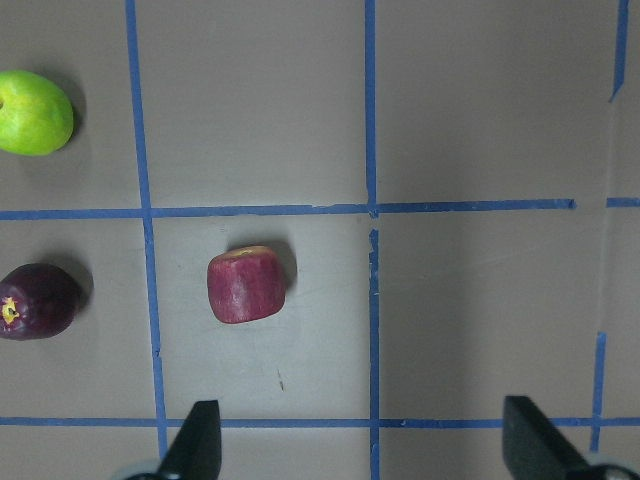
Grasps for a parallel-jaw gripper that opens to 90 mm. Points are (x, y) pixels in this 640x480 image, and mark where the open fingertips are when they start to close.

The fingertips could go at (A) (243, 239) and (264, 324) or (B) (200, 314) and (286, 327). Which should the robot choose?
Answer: A

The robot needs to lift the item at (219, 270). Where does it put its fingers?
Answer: [[201, 288], [291, 276]]

